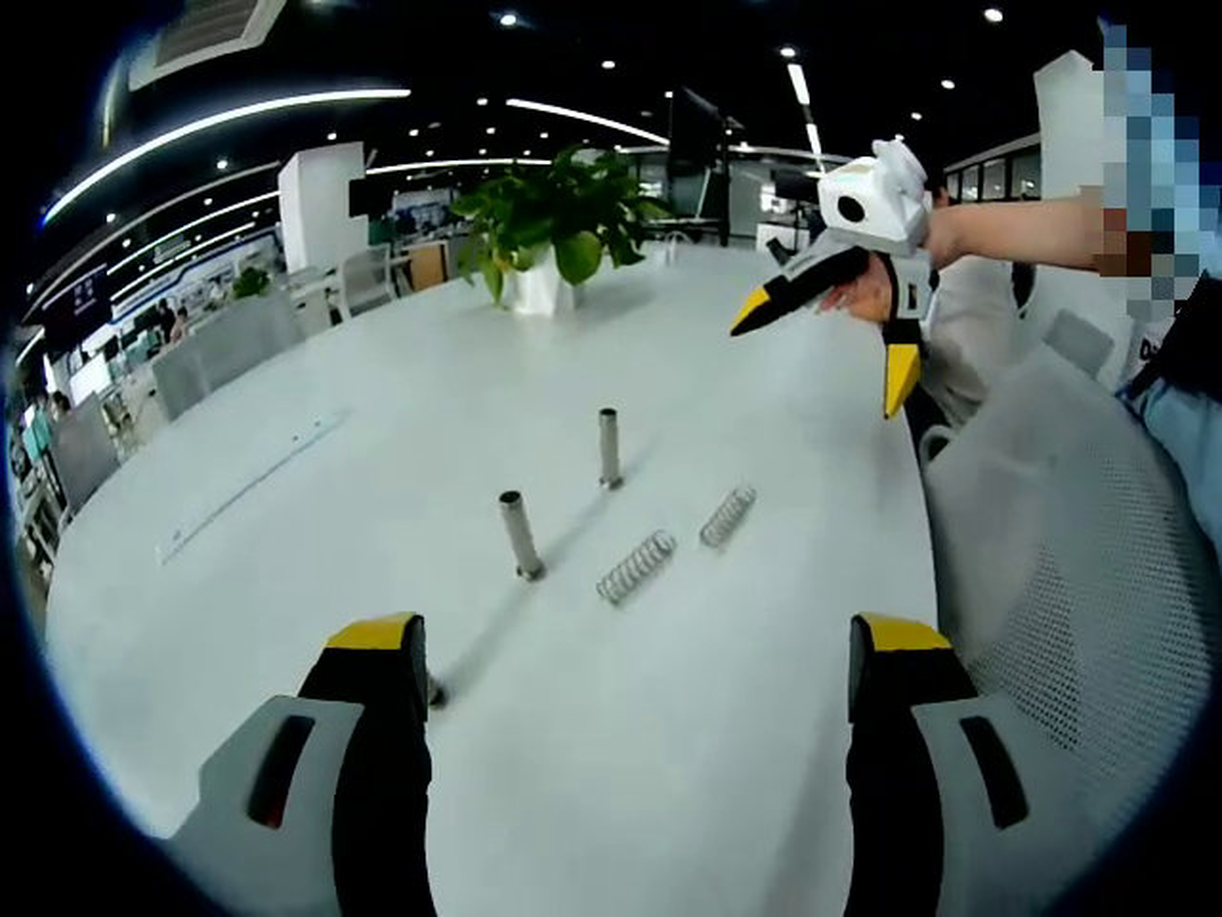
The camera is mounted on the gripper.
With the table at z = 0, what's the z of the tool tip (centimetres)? 7 cm
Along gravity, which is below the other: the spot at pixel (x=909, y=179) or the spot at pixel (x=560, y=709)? The spot at pixel (x=560, y=709)
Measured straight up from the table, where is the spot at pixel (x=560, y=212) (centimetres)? 18 cm
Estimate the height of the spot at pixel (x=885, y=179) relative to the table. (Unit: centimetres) 22 cm
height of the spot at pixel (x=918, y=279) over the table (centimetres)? 16 cm
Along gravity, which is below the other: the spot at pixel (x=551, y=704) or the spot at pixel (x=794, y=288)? The spot at pixel (x=551, y=704)
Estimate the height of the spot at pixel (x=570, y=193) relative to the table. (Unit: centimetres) 21 cm
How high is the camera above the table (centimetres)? 18 cm
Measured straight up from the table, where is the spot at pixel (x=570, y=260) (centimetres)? 10 cm
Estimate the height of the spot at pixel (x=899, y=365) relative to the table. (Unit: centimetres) 11 cm
